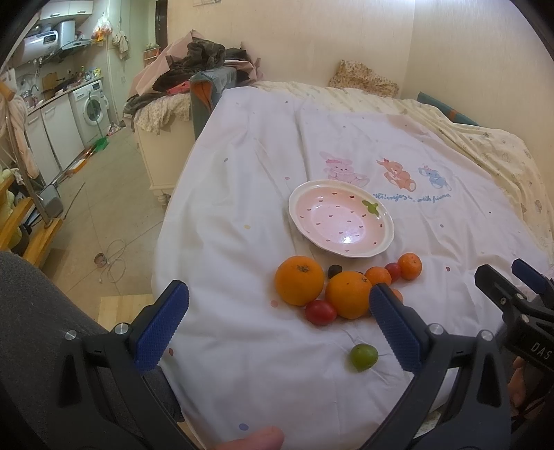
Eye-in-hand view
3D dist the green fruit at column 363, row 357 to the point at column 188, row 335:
0.20m
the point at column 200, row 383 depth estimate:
0.17m
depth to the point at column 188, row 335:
0.21m
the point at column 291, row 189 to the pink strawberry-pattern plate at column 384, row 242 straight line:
0.21m
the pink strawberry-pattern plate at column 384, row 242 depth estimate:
0.33m
